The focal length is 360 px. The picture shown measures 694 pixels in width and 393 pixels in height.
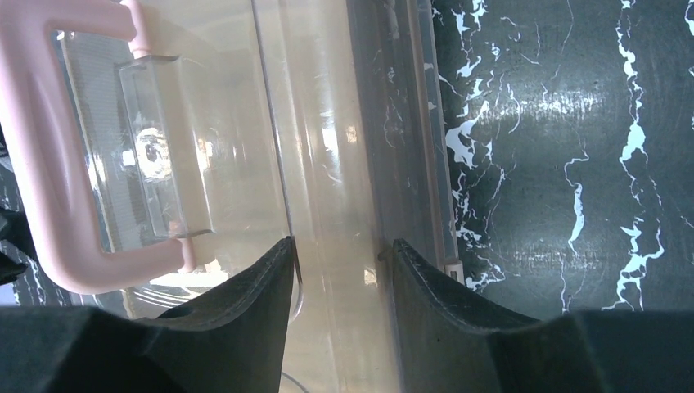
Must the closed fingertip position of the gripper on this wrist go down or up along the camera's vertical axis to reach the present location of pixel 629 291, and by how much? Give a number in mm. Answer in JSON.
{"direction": "down", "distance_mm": 55}

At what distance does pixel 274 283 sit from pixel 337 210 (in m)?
0.055

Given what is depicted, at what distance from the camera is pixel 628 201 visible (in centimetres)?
27.3

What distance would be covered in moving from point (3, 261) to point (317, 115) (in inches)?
18.29

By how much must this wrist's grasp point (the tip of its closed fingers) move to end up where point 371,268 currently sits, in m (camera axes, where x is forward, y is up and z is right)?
(0.000, -0.010, 0.012)

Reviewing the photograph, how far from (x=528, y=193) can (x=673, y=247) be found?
10.9 centimetres

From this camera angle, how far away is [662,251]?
0.886ft

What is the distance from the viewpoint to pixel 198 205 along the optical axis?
190 mm

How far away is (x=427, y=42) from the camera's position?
0.309m

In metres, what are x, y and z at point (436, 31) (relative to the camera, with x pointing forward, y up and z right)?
(0.306, 0.146, 0.077)

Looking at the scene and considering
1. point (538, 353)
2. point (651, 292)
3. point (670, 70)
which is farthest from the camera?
point (651, 292)

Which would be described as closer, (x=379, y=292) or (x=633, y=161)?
(x=379, y=292)

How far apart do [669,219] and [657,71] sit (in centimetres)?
11.0

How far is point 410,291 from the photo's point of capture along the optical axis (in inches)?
4.05

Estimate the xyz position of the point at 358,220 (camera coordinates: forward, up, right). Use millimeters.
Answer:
(148, -9, 4)

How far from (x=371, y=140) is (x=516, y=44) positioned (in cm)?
21.1

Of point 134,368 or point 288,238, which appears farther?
point 288,238

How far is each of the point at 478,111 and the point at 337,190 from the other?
207mm

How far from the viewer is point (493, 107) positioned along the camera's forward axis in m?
0.298

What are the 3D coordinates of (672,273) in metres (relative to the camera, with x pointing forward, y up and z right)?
(0.271, -0.057, 0.250)

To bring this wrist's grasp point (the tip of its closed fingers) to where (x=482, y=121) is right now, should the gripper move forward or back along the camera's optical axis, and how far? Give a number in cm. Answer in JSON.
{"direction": "forward", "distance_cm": 15.5}

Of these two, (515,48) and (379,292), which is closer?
(379,292)

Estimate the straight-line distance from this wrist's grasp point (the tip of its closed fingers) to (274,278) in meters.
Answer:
0.051

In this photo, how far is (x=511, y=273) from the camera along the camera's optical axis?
31.8cm

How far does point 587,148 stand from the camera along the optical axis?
277mm

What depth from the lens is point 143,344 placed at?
1.73 inches

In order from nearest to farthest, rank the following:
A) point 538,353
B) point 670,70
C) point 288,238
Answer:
point 538,353, point 288,238, point 670,70
